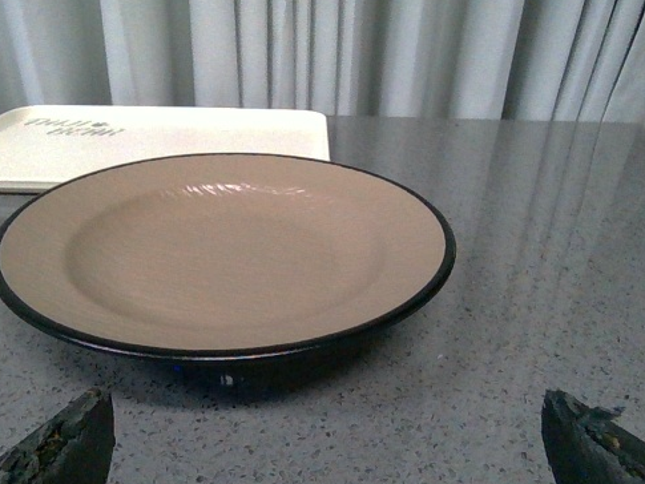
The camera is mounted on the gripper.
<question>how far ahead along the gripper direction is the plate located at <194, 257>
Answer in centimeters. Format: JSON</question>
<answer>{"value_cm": 19.8}</answer>
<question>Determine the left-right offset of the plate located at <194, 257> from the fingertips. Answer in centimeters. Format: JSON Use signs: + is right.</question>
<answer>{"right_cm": -5.4}</answer>
